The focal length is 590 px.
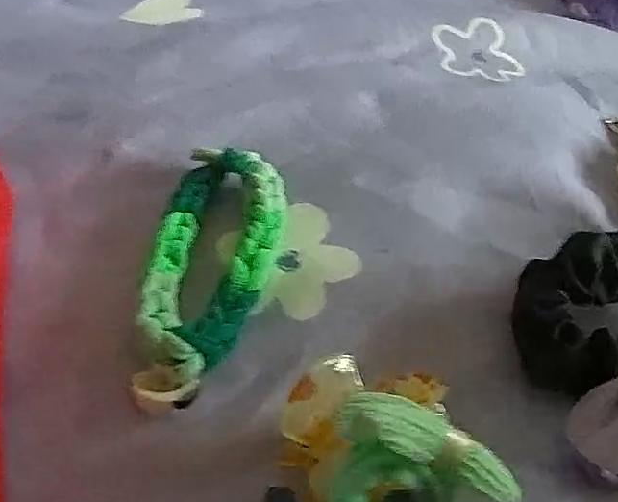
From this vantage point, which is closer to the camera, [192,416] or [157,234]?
[192,416]

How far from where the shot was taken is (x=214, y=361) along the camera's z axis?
15.2 cm

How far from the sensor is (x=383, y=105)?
0.716 feet

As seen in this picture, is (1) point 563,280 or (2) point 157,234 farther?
(2) point 157,234

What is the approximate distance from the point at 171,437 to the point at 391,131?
12.9cm

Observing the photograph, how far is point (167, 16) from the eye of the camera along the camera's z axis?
0.248m

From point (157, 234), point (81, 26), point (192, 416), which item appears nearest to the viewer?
point (192, 416)

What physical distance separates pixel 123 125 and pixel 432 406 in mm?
150

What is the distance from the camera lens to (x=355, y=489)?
109 mm

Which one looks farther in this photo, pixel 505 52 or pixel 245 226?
pixel 505 52

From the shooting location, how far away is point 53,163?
0.202 m

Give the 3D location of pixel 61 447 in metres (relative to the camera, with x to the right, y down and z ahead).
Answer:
(-0.066, 0.049, 0.141)

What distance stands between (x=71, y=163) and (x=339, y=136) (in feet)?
0.314

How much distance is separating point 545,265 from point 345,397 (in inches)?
2.87

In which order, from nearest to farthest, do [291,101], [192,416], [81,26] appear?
[192,416] → [291,101] → [81,26]

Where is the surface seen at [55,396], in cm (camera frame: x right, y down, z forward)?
(-7.0, 3.8, 15.0)

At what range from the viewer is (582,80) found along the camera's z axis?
9.90 inches

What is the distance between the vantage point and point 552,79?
9.69 inches

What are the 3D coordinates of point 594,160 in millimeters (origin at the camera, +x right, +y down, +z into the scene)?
(109, -39, 211)

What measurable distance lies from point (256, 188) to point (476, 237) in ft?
0.229

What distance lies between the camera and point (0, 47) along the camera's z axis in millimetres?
237

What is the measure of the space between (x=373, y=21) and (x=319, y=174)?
0.103 meters

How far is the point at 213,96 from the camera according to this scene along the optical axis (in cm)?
21.8
